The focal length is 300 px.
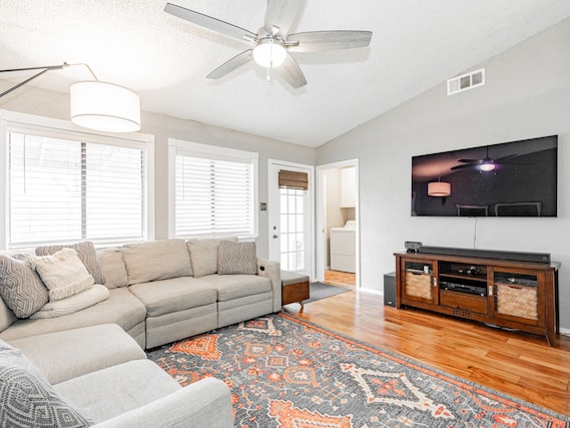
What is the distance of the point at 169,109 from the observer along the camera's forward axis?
356 centimetres

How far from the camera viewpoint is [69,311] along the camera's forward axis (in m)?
2.15

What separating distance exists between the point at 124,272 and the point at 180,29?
228cm

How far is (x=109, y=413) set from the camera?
1.13m

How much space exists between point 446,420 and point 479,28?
335cm

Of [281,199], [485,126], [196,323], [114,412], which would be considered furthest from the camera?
[281,199]

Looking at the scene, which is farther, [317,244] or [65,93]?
[317,244]

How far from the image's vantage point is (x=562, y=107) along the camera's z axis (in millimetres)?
3002

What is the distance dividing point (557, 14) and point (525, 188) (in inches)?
65.4

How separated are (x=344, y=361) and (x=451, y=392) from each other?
0.75 meters

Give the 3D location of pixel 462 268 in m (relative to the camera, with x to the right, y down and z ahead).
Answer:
(1.98, 0.61, 3.40)

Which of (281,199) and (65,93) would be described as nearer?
(65,93)

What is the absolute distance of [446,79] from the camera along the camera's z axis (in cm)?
374

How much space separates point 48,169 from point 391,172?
4.08m

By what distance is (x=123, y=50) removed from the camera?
8.26ft

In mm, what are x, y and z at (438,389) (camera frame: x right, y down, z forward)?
(1030, 1180, 2042)

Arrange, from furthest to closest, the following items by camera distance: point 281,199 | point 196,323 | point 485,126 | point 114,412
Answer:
point 281,199 → point 485,126 → point 196,323 → point 114,412

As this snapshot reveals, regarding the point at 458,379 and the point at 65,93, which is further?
the point at 65,93

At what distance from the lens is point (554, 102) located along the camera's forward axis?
3047 millimetres

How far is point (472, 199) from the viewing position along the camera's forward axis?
138 inches

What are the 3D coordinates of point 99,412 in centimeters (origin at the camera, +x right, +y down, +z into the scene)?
(-71, 76, 114)

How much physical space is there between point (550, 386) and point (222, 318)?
2625 millimetres

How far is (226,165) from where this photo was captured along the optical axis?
4296 mm
